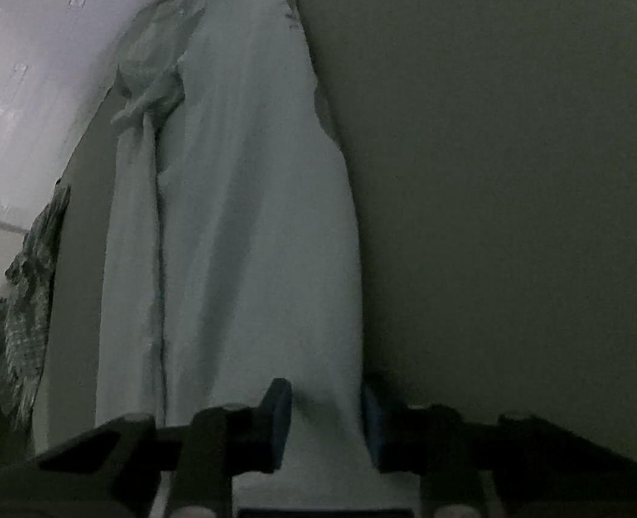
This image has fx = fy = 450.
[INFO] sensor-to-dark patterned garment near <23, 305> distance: 60.2 centimetres.
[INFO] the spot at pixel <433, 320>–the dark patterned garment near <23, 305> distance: 68.4 centimetres.
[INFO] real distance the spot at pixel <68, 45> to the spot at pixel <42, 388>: 54.8 centimetres.
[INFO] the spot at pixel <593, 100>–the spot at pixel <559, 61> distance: 2.4 centimetres.
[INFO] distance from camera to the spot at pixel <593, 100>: 12.5 centimetres.
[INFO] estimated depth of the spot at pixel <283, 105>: 23.9 centimetres.
